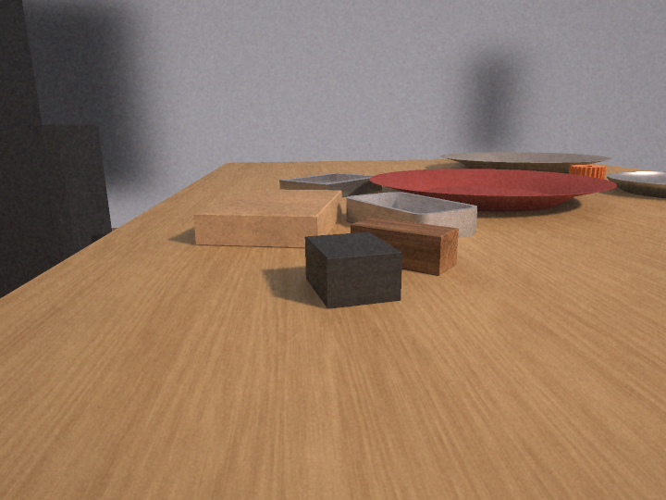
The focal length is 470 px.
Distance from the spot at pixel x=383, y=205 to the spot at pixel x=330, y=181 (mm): 169 mm
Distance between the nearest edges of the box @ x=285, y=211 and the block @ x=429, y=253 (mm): 27 mm
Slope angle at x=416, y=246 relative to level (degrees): 90 degrees
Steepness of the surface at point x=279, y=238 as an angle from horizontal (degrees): 90 degrees
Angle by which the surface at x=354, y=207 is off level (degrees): 90 degrees
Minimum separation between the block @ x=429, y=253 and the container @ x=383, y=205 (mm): 30 mm
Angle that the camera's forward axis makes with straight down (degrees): 75 degrees
